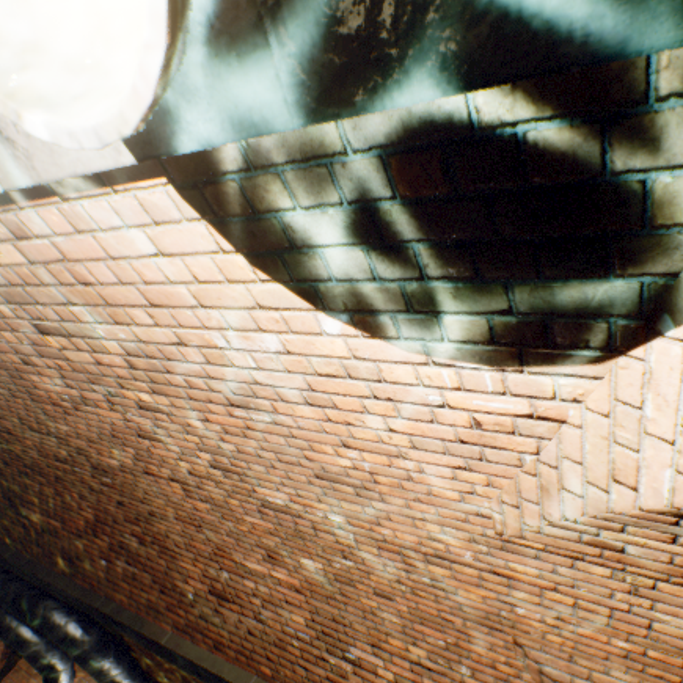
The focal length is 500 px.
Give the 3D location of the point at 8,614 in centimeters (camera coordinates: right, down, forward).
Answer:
(-642, 535, 986)

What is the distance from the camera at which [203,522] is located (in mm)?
3946

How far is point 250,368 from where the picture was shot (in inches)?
88.3

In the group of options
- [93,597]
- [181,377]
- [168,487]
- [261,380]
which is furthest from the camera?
[93,597]

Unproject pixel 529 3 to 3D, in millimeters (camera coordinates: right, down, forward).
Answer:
(276, -482, 762)

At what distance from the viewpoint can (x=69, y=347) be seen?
3076mm

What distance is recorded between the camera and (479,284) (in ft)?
4.32

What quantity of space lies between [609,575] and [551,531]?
35 cm

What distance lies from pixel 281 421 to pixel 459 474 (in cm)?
91

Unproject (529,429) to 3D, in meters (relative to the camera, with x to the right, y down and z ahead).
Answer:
(0.64, 0.30, 1.63)

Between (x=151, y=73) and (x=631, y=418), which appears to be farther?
(x=631, y=418)

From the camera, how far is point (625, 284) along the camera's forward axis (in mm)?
1114

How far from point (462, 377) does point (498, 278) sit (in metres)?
0.44

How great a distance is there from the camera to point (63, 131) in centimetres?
69

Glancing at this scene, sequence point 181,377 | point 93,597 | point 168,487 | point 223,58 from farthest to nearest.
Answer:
1. point 93,597
2. point 168,487
3. point 181,377
4. point 223,58

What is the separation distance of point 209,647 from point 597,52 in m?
5.75

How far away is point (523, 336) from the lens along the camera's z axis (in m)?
1.37

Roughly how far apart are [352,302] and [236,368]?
0.89 metres

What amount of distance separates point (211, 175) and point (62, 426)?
361 centimetres

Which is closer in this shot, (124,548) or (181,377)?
(181,377)

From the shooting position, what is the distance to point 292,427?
2.46 metres

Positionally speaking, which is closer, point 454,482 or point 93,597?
point 454,482

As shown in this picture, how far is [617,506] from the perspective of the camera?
4.90 feet
